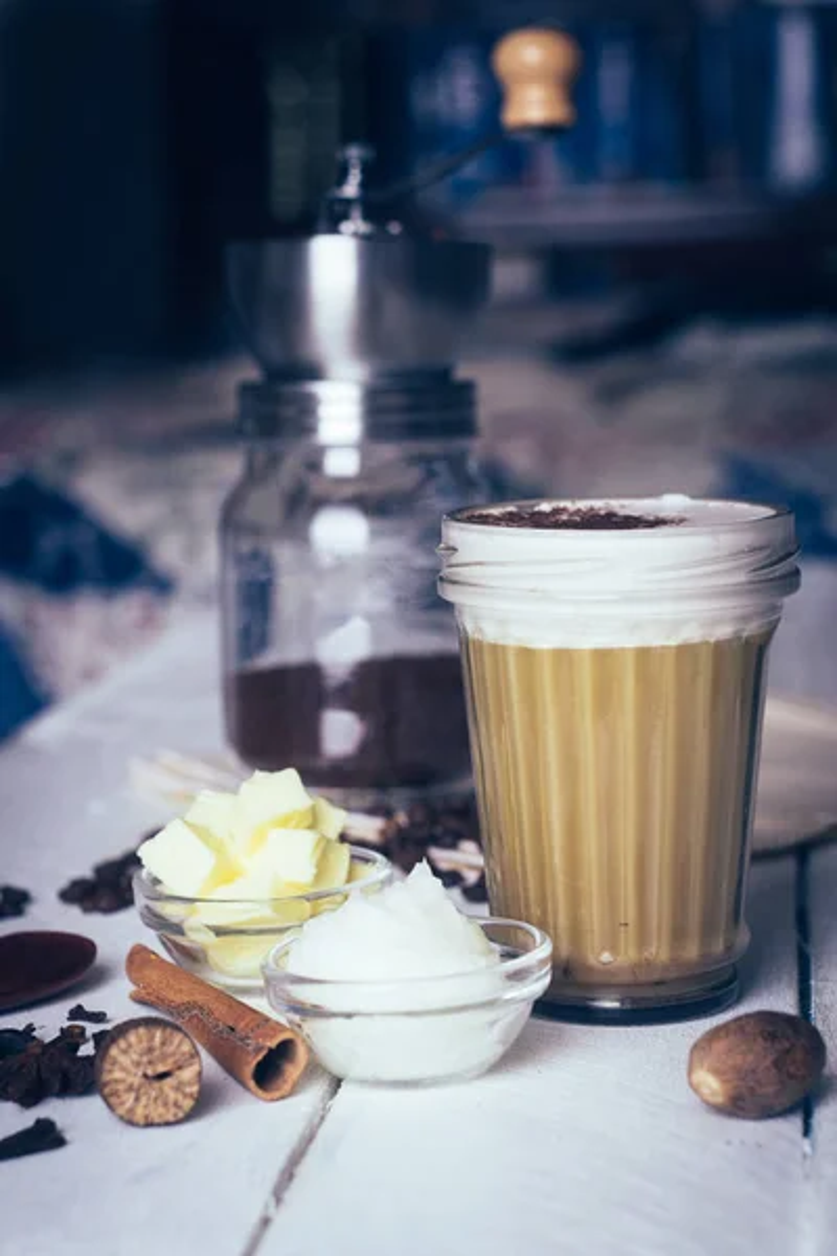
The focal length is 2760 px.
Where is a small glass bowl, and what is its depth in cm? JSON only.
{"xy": [417, 1012], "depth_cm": 55.1}
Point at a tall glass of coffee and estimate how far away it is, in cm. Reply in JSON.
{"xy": [620, 733], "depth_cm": 59.7}
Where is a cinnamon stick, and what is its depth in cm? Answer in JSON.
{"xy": [220, 1024], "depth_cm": 58.2}
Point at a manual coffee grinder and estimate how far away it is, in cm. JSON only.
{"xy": [360, 476], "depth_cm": 80.7}
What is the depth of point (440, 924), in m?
0.570
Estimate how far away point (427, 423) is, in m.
0.791
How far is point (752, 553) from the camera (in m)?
0.593
